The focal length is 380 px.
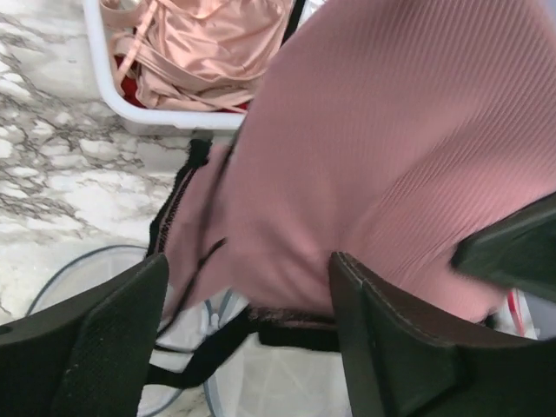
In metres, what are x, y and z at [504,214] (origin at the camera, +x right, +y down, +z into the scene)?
(0.076, 0.002, 0.128)

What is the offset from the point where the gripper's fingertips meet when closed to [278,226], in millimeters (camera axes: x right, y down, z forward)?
(12, -13, -2)

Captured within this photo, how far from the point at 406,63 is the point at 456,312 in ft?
0.283

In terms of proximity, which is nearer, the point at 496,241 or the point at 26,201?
the point at 496,241

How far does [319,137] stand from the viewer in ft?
0.426

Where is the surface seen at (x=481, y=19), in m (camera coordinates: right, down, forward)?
(0.056, -0.052, 0.105)

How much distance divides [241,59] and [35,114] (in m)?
0.220

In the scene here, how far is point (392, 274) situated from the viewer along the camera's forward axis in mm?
139

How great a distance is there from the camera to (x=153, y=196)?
41.4cm

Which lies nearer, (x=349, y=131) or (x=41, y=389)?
(x=41, y=389)

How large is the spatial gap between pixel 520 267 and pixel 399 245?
0.140 feet

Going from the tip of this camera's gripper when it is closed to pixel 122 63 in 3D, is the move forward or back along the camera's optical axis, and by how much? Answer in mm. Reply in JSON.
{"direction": "forward", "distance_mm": 178}

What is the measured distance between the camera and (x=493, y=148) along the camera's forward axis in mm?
122

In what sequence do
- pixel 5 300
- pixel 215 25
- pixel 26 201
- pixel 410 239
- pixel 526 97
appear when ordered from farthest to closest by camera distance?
pixel 215 25, pixel 26 201, pixel 5 300, pixel 410 239, pixel 526 97

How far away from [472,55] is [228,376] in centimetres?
37.8

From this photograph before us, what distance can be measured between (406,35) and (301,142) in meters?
0.046

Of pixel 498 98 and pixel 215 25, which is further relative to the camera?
pixel 215 25

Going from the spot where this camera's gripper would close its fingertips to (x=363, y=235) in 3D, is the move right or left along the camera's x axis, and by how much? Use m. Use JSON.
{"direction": "right", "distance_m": 0.044}

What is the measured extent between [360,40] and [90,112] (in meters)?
0.379

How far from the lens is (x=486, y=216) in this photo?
128 millimetres

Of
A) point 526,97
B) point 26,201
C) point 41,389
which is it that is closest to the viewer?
point 41,389

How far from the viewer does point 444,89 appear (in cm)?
11.5

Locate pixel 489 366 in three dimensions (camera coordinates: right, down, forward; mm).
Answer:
(26, 20, 47)

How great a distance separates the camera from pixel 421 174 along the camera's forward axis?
127 mm

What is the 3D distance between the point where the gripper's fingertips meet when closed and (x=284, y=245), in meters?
0.015

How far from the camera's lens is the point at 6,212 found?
0.341 m

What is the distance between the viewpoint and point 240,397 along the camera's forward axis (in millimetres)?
396
